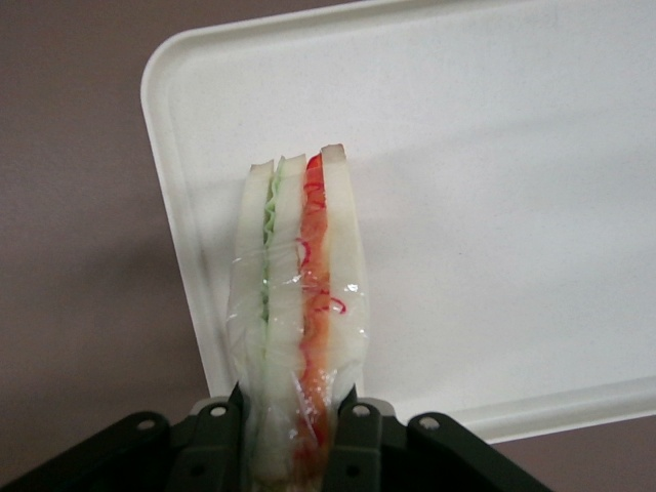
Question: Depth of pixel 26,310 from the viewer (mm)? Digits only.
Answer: 241

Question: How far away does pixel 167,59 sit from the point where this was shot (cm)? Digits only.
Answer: 21.6

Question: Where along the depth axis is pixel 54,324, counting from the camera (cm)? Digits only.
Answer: 24.3

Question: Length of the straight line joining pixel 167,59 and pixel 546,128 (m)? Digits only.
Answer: 0.219

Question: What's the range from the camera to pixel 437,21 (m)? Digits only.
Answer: 0.221

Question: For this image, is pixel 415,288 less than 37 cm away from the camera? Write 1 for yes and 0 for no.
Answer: 1

